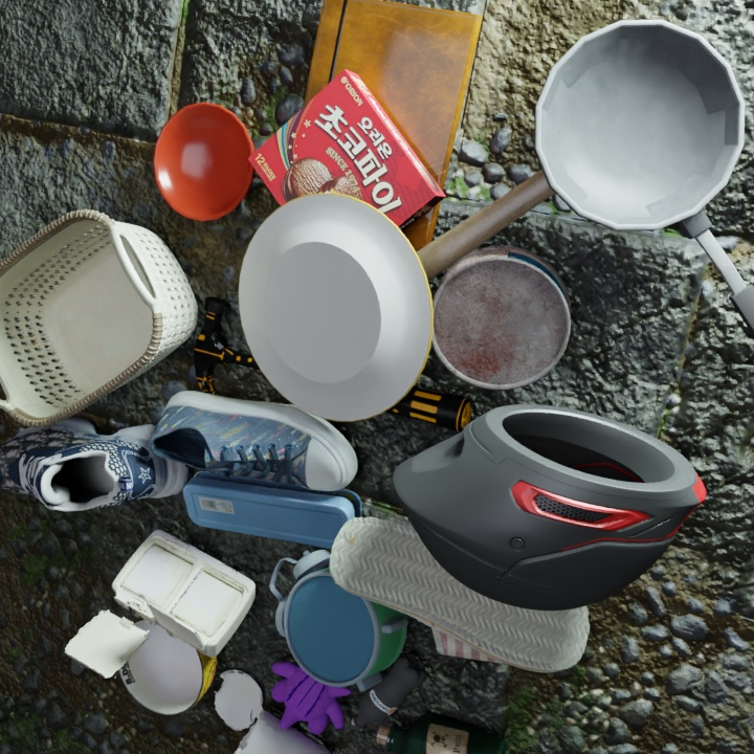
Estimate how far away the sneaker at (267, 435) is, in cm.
102.3
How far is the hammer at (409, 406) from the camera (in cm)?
101.5
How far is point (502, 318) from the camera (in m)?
0.885
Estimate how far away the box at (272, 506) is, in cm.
106.9
